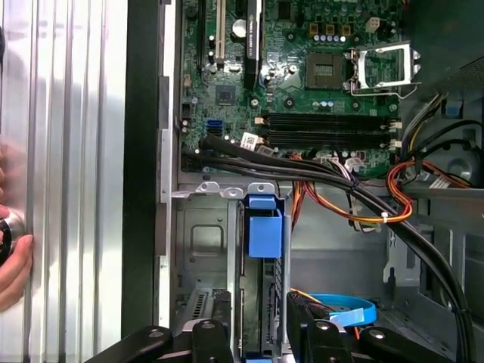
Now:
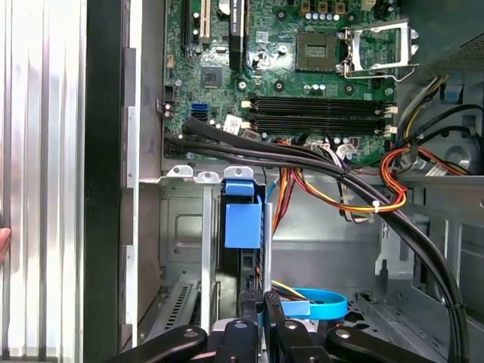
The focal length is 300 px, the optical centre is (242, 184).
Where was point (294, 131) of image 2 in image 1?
[304, 145]
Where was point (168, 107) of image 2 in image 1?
[185, 123]
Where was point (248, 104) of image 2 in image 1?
[261, 121]
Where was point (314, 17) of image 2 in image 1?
[322, 38]
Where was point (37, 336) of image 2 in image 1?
[57, 344]
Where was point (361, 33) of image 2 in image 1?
[366, 53]
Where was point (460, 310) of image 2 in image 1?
[466, 315]
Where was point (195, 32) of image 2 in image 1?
[210, 53]
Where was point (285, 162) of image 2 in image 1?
[298, 176]
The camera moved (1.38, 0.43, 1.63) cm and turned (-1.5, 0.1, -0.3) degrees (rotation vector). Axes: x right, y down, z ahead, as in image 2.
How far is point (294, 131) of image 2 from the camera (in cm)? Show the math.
In image 1: (304, 145)
Lens distortion: small
With the camera's turn undone = (304, 145) rotated by (1.5, -0.1, 0.3) degrees = (304, 137)
Disparity in x = 304 − 294 = 10 px
Pixels from centre = 304 − 242 = 62 px
Depth = (focal length × move right − pixels from centre × move ahead) ÷ disparity = (300 × 1.38 − 62 × 1.63) ÷ 10 = (414 − 101.06) ÷ 10 = 312.94 ÷ 10 = 31.3 cm
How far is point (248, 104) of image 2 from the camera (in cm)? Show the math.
In image 1: (261, 121)
Lens distortion: small
With the camera's turn undone = (261, 121) rotated by (1.5, -0.1, 0.3) degrees = (261, 113)
Disparity in x = 261 − 248 = 13 px
Pixels from centre = 261 − 242 = 19 px
Depth = (focal length × move right − pixels from centre × move ahead) ÷ disparity = (300 × 1.38 − 19 × 1.63) ÷ 13 = (414 − 30.97) ÷ 13 = 383.03 ÷ 13 = 29.5 cm
